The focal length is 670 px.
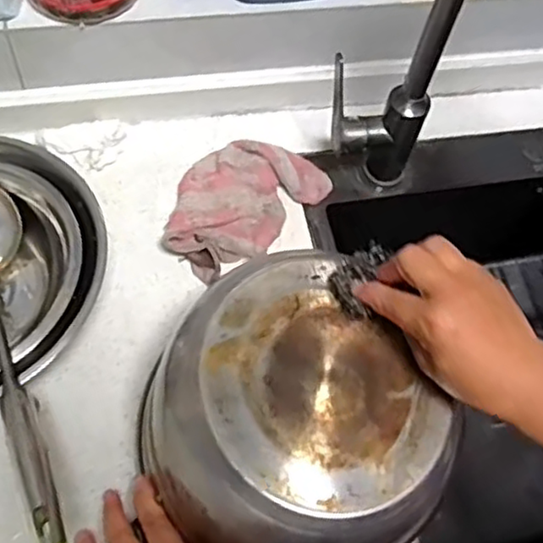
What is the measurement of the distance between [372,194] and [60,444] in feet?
1.273

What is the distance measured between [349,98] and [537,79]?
0.846 ft

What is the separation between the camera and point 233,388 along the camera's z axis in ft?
1.504

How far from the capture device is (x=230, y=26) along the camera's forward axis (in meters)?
0.731

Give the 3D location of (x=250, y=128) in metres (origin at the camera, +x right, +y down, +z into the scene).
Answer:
(-0.024, -0.169, 0.749)

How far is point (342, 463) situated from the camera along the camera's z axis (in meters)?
0.450

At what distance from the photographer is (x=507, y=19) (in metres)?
0.812

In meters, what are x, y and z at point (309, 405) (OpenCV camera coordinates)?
(0.025, 0.083, 0.462)

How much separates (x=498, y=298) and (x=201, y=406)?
8.00 inches

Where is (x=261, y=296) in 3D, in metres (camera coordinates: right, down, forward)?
(-0.007, 0.013, 0.487)

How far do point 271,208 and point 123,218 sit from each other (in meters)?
0.152

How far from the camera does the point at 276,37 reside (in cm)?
73.2

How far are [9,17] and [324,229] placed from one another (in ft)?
1.220

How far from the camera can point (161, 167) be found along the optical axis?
2.333ft

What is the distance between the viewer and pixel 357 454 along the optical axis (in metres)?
0.452

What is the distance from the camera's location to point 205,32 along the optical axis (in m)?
0.738

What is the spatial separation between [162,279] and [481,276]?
1.077ft

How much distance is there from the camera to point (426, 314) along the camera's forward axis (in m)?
0.421
